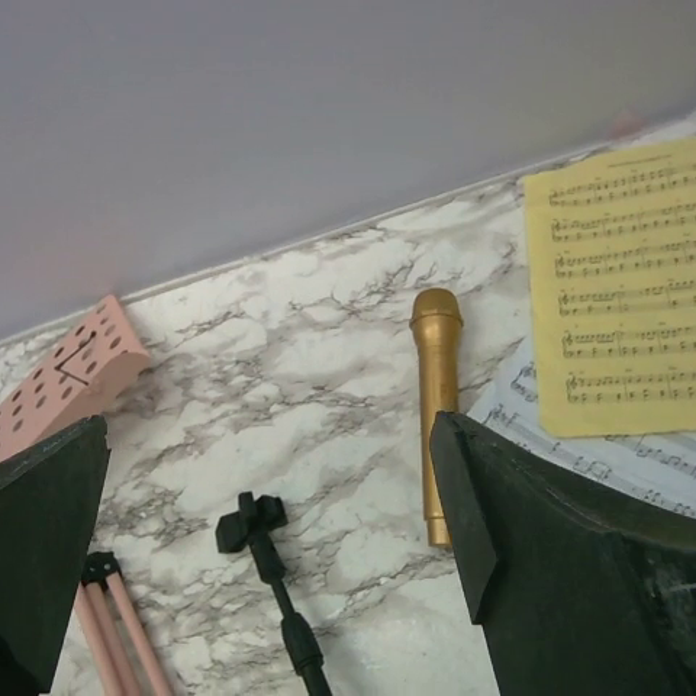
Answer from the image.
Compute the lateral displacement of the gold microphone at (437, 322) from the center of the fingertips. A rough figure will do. About 5 in right, I think.
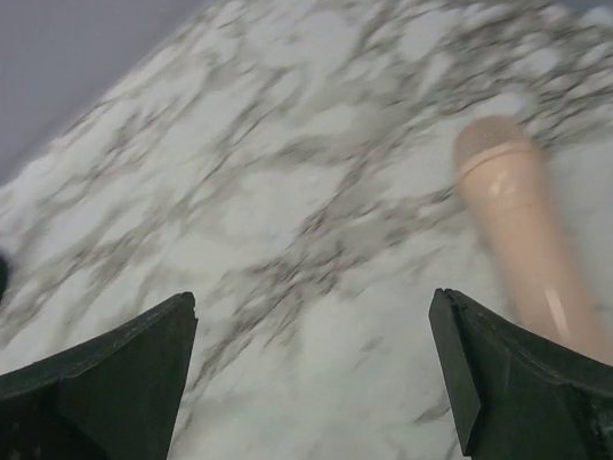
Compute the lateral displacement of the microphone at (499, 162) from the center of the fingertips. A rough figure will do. About 4 in right, I think.
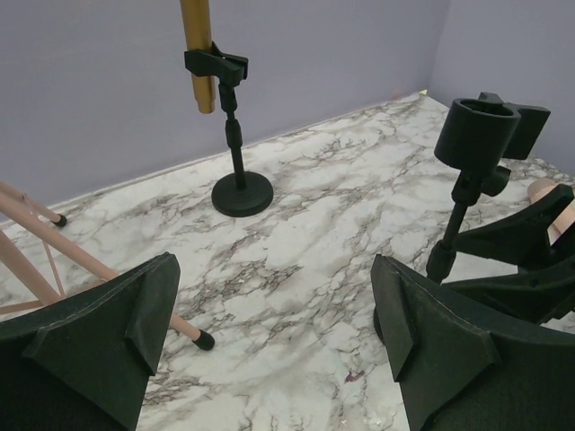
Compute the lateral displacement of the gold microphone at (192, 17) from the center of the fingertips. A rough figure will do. About 4 in left, I think.
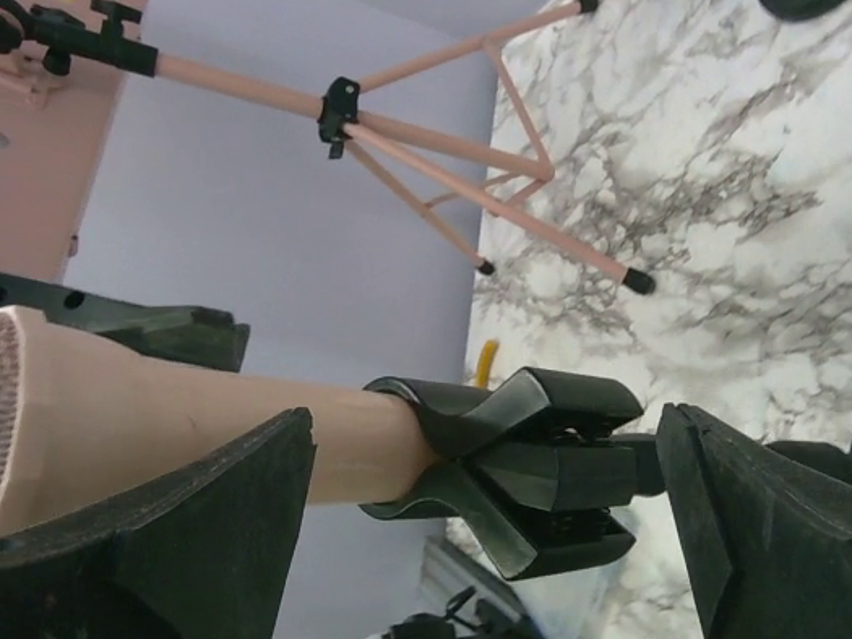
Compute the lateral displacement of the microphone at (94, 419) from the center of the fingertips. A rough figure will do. About 3 in left, I think.
